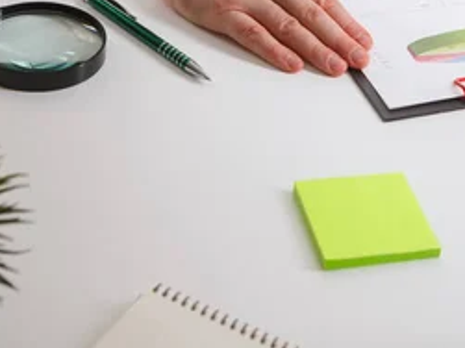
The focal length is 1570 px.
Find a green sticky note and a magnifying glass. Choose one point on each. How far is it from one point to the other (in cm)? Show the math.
Green sticky note: pixel (365, 221), depth ≈ 92.0 cm
Magnifying glass: pixel (19, 39), depth ≈ 101.4 cm
Gap in the image plane ≈ 25.0 cm
Depth gap = 101.4 - 92.0 = 9.4 cm
Distance = sqrt(gap in the image plane^2 + depth gap^2) = sqrt(25.0^2 + 9.4^2) = 26.7 cm
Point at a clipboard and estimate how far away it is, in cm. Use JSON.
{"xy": [464, 84], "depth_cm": 103.6}
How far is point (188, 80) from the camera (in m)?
1.020
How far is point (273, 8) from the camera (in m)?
1.067
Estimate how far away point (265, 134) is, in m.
0.983
